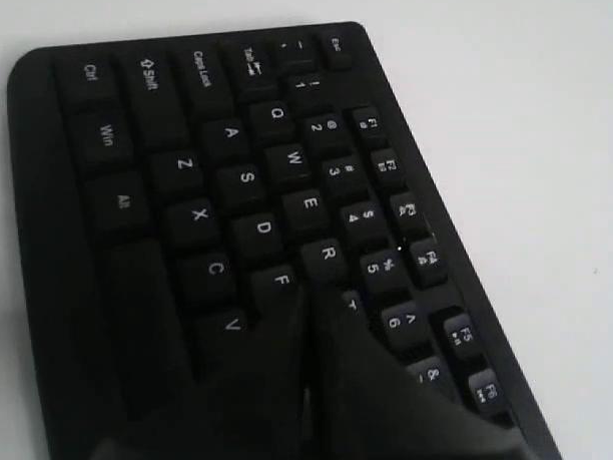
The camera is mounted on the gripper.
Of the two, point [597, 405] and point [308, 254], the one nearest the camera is point [308, 254].
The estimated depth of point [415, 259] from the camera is 17.5 cm.
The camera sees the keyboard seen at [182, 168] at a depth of 16.3 cm.
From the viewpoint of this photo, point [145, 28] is 19.8 cm away.
